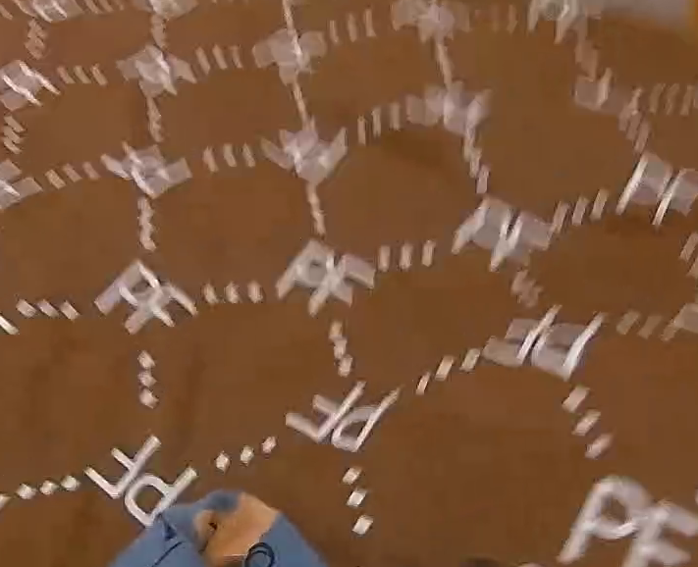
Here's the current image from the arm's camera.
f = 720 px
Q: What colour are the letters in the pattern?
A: White
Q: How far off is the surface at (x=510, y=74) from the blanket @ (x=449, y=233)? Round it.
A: roughly 10 centimeters
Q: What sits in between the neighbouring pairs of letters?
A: Rows of short dashes
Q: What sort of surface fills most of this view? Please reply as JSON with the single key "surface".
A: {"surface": "brown patterned fabric"}
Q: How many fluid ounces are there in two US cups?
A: Two US cups hold 16 US fluid ounces.
